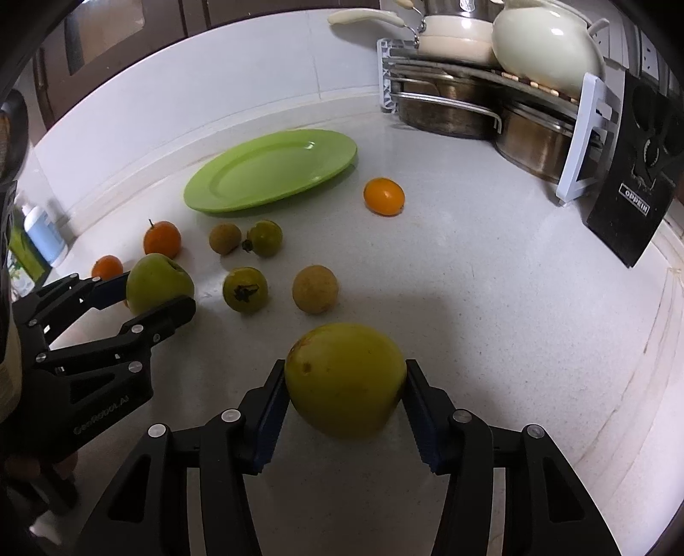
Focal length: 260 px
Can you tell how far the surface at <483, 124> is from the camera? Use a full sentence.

The surface at <483, 124> appears at a camera distance of 0.313 metres.

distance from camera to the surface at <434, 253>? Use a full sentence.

In camera coordinates, the surface at <434, 253> has a depth of 0.185 metres.

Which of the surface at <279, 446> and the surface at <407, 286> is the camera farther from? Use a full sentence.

Between the surface at <279, 446> and the surface at <407, 286>, the greater distance from the camera belongs to the surface at <407, 286>.

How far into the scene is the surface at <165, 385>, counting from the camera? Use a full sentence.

Along the camera's viewing axis, the surface at <165, 385> is 0.135 metres out.

